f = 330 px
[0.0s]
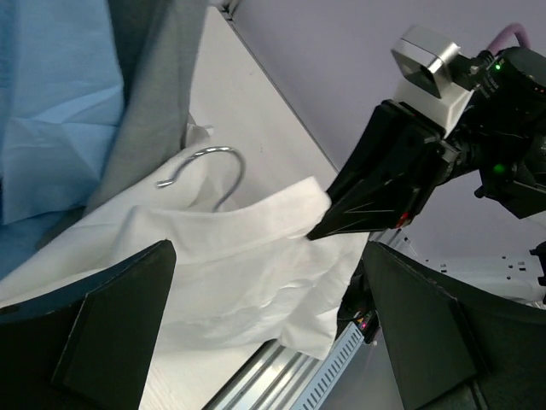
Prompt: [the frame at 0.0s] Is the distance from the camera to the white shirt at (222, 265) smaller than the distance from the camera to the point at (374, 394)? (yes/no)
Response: Yes

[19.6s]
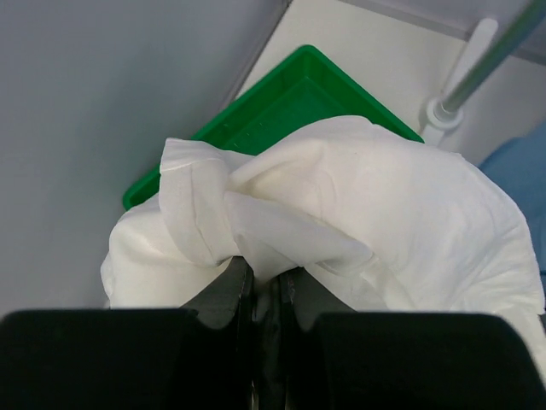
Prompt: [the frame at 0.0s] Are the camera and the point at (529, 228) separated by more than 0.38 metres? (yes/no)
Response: Yes

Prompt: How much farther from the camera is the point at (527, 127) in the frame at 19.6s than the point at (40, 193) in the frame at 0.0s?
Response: 0.171 metres

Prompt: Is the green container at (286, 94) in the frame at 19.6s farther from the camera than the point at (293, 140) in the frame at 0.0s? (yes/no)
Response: No

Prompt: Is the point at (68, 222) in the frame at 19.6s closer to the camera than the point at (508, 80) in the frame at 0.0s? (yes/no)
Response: No

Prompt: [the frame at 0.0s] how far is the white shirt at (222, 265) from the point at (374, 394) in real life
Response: 0.520 metres

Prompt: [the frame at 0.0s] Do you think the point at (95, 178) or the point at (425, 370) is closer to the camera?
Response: The point at (425, 370)

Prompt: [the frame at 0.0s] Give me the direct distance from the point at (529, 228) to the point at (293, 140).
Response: 0.547 metres

